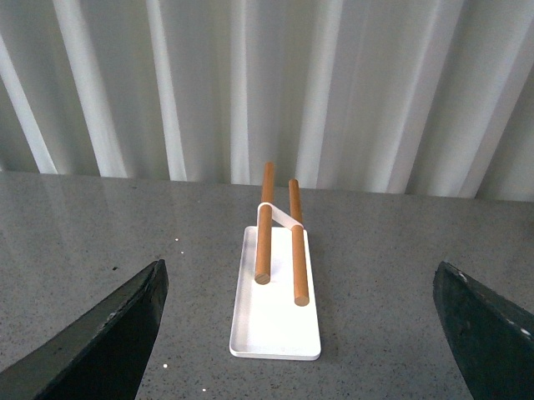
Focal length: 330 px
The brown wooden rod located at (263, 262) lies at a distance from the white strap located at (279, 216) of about 4.0 inches.
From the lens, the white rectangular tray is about 16.1 inches away.
